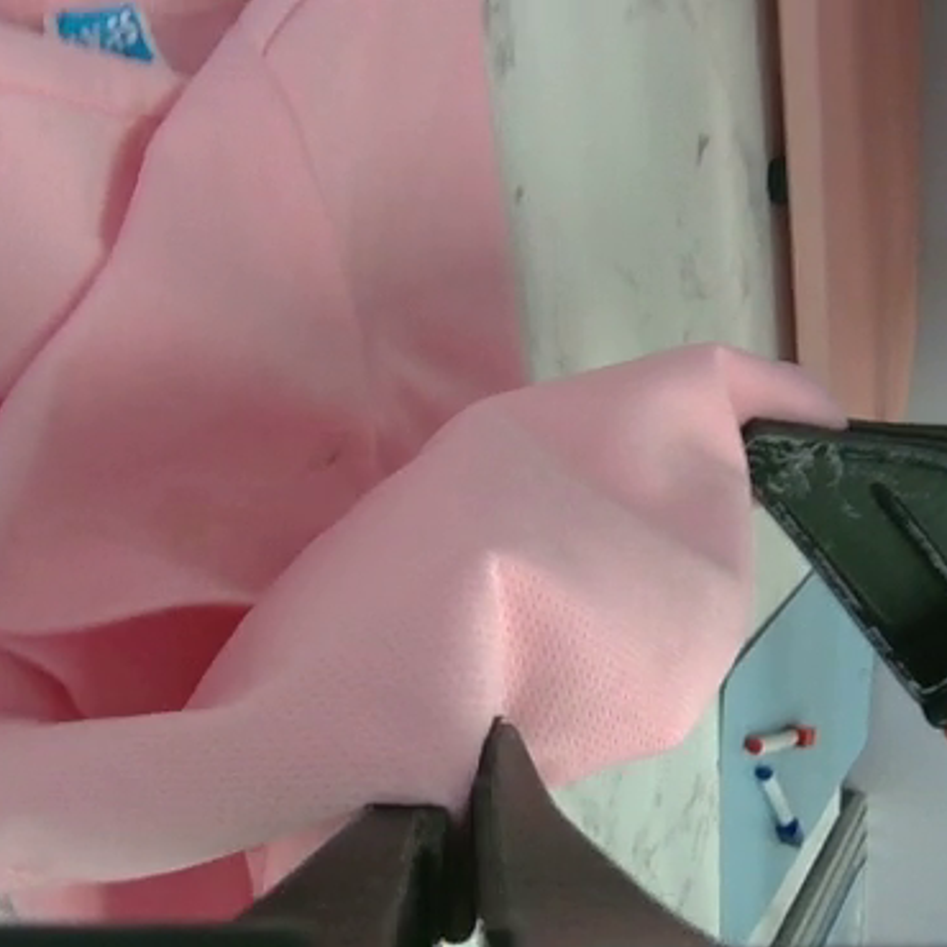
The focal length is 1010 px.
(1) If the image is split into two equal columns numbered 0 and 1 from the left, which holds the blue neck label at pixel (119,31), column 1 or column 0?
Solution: column 0
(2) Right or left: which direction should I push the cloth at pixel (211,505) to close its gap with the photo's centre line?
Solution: right
